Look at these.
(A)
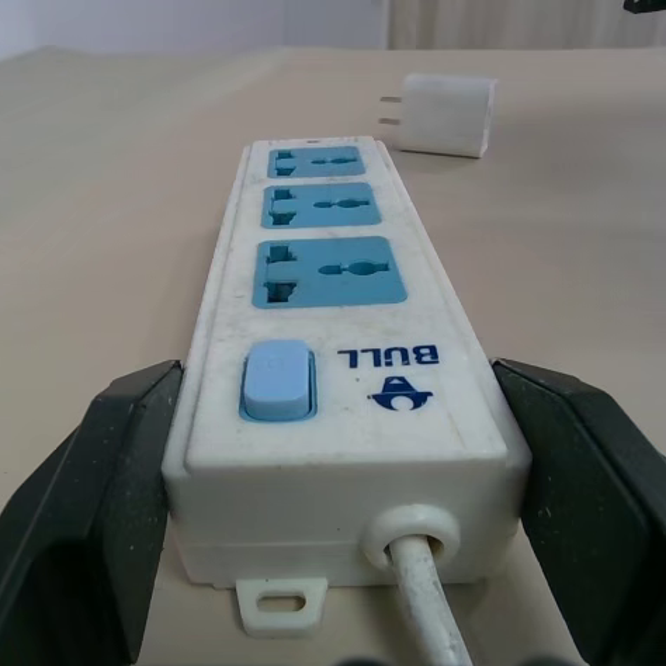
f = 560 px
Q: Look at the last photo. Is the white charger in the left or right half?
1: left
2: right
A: 2
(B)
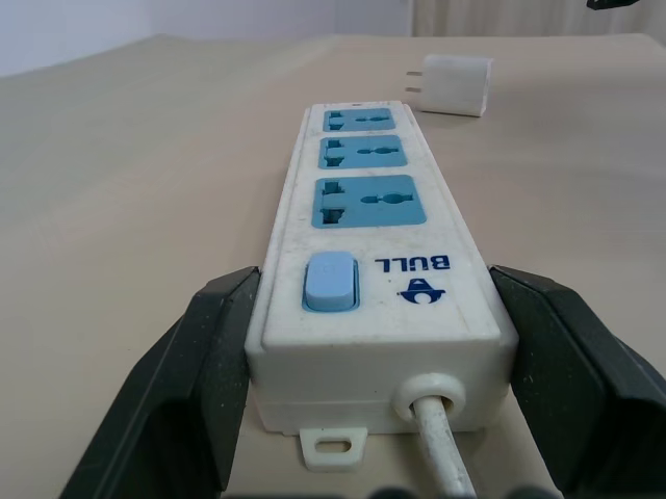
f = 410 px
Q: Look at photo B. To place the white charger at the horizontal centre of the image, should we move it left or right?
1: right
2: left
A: 2
